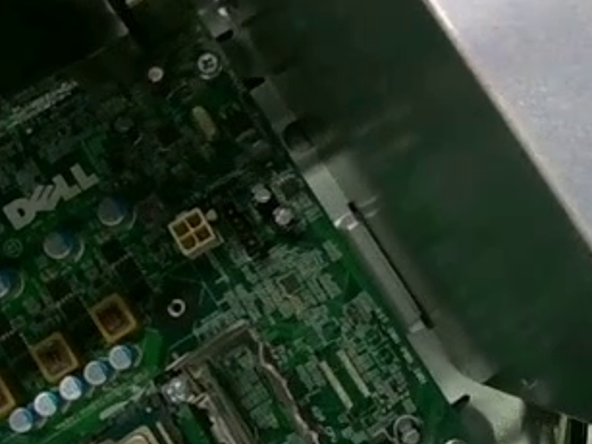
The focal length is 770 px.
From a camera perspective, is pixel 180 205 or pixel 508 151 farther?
pixel 180 205

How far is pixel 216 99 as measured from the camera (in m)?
0.229

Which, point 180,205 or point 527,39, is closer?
point 527,39

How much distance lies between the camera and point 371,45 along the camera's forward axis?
0.114 metres

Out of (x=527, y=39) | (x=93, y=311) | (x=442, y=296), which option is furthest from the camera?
(x=93, y=311)

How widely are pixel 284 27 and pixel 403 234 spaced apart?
0.182 ft

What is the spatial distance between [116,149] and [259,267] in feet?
0.177

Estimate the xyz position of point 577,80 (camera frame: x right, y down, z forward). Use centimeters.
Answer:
(3.1, -1.6, 8.1)

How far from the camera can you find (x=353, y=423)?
0.708 feet

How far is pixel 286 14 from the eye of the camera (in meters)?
0.160

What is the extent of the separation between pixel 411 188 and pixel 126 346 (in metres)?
0.103

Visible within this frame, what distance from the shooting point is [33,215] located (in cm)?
22.5

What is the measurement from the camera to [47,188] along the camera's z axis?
226mm

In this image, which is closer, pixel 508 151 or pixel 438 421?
pixel 508 151

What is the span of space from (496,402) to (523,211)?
0.146m

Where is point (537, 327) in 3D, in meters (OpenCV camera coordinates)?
(0.038, 0.017, 0.118)

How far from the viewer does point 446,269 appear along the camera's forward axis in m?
0.159

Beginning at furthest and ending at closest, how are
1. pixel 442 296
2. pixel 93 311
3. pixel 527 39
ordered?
pixel 93 311 > pixel 442 296 > pixel 527 39

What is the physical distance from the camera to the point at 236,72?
0.768 ft

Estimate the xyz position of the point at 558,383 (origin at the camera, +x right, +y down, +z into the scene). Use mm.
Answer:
(44, 27, 126)

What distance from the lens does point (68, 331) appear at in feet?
0.720

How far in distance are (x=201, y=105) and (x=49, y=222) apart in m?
0.055

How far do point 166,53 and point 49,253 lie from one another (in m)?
0.067
